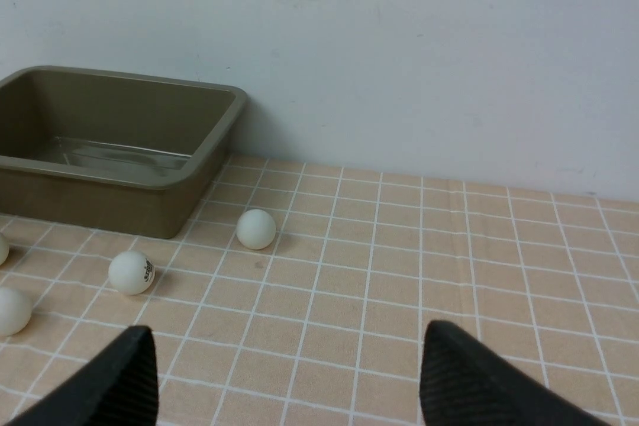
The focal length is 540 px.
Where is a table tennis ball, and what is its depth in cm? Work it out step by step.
Pixel: (256, 225)
Edge pixels: (236, 229), (276, 229)
Span in the image = 276 - 236 = 40 px
Real span ≈ 3.9 cm
Distance from the camera = focal length · real span / span in the image = 540 · 3.9 / 40 = 52.6 cm
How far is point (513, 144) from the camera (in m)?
0.60
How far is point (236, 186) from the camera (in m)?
0.63
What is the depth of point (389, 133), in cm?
63.0
